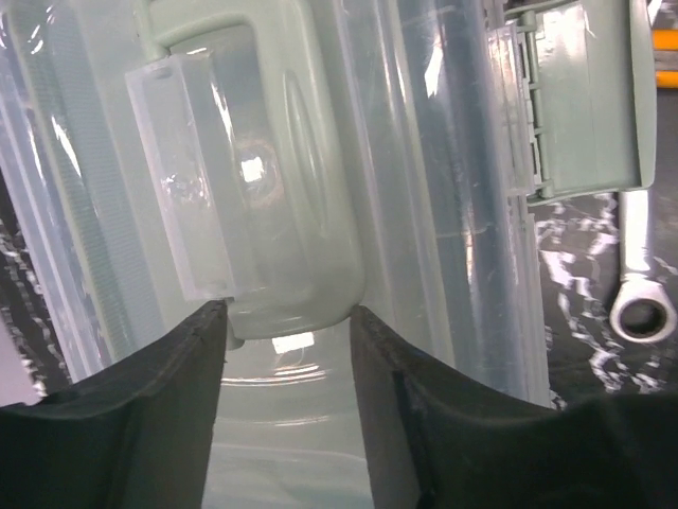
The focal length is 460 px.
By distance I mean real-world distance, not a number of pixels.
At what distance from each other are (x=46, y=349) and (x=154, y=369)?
0.518m

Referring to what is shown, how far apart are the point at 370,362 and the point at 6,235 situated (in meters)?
0.516

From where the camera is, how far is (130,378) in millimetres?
81

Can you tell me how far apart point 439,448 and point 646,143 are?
0.695 ft

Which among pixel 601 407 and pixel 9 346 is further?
pixel 9 346

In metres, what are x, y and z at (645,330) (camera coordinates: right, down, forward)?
(0.205, 0.051, 0.327)

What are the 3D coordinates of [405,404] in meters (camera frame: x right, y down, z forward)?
(0.011, 0.025, 0.078)

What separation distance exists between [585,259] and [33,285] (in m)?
0.529

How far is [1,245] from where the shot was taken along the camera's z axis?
472 mm

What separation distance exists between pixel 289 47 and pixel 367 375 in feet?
0.331

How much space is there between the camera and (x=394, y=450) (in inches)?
3.37

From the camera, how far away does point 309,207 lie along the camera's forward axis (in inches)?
5.92

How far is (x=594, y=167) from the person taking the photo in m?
0.222

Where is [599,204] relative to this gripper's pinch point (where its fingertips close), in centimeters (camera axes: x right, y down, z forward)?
(18.8, -5.2, 17.1)

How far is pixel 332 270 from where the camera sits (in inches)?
6.17

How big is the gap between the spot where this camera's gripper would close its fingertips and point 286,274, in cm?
1.6

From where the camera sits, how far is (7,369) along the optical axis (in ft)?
1.692

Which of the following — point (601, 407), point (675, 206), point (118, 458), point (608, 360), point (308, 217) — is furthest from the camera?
point (608, 360)

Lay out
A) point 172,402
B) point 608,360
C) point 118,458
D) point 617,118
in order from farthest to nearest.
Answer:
point 608,360, point 617,118, point 172,402, point 118,458

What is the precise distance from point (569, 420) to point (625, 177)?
8.58 inches

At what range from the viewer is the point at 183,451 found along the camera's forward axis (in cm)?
9.1

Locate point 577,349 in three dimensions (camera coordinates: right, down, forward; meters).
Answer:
(0.171, 0.069, 0.347)

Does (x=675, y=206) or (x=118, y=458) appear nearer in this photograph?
(x=118, y=458)

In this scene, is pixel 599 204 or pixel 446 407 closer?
pixel 446 407

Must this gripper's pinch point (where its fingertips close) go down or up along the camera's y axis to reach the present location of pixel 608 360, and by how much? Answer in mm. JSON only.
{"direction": "down", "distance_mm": 56}

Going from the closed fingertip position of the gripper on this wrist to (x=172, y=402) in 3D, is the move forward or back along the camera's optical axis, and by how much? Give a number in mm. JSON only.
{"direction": "back", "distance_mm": 66}

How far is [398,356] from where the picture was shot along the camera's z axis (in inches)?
3.88
